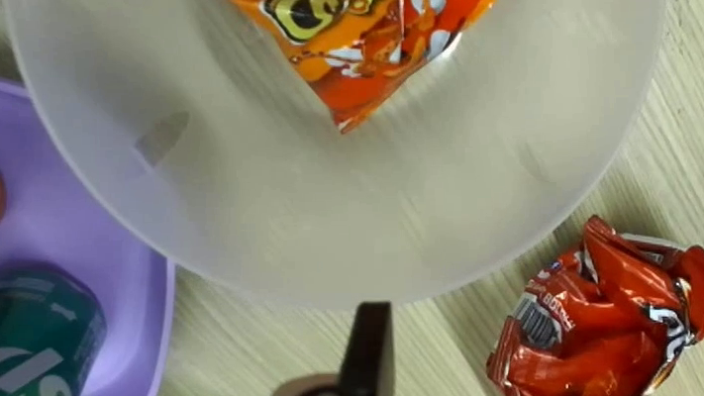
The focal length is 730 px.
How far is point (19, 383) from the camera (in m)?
0.26
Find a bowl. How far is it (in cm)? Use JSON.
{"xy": [267, 210], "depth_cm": 28.6}
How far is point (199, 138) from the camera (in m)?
0.28
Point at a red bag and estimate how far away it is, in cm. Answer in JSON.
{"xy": [604, 346], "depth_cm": 33.7}
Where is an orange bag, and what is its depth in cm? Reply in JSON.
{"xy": [370, 10], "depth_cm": 25.5}
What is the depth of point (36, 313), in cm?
29.3
